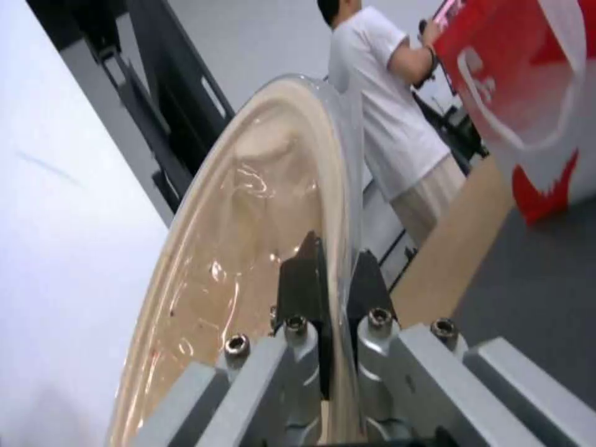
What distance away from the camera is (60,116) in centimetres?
59.3

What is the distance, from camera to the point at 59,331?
54.5 centimetres

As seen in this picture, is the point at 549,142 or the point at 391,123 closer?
the point at 549,142

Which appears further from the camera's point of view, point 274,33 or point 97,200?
point 274,33

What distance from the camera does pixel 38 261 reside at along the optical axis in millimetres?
549

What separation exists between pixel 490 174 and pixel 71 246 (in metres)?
0.982

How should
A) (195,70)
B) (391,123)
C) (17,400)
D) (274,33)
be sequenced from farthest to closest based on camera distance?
(274,33), (391,123), (195,70), (17,400)

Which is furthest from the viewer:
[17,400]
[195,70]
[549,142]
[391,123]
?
[391,123]

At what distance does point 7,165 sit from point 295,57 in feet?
9.136

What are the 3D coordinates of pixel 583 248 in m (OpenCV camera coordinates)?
(0.360, 0.019, 0.382)

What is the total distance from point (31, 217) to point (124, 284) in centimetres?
18.7

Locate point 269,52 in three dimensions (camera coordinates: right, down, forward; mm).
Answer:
(-296, -1307, 2973)

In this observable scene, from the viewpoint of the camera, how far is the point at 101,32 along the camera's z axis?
3.613ft

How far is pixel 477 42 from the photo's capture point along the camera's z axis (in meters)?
0.385

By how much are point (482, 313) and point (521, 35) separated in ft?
0.915

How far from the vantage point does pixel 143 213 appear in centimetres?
62.1

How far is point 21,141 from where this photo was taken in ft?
1.858

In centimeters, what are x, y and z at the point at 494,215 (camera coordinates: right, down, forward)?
(40.8, -2.1, 63.0)

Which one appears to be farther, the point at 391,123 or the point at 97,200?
the point at 391,123

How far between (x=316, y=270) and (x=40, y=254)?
653 millimetres

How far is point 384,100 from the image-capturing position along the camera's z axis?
122.8 cm

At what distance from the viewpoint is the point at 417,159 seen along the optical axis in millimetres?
1220

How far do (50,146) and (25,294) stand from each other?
21.4 cm
